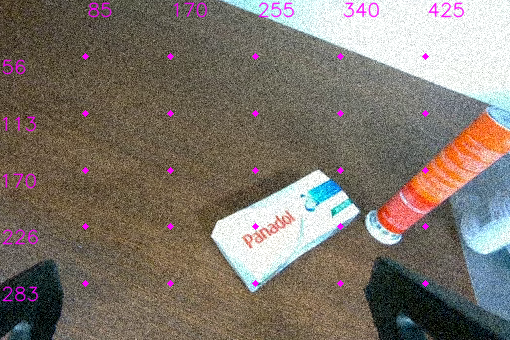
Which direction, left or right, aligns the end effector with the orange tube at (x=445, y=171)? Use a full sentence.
Aligning the TCP with the orange tube at (x=445, y=171) requires a shift to the right.

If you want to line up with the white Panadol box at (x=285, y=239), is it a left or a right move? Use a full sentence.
To bring the tool in line with the white Panadol box at (x=285, y=239), nudge it right.

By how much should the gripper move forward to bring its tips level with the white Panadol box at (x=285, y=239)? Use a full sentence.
Measured along the approach axis, the fingertips are short of the white Panadol box at (x=285, y=239) by 11.4 cm.

